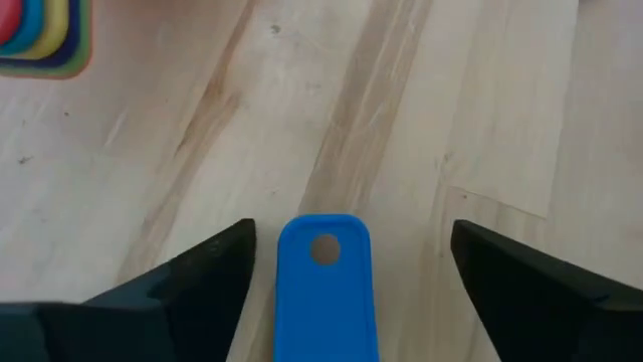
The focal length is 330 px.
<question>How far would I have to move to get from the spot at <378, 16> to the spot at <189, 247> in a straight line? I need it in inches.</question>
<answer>3.7 inches.</answer>
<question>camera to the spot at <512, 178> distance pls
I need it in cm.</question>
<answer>10.8 centimetres.</answer>
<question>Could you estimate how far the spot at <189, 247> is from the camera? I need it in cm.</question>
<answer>8.9 centimetres.</answer>
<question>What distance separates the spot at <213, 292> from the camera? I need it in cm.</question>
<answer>7.6 centimetres.</answer>
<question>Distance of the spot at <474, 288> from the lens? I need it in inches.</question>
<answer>3.7 inches.</answer>
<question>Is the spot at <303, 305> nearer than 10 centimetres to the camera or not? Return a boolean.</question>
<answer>True</answer>
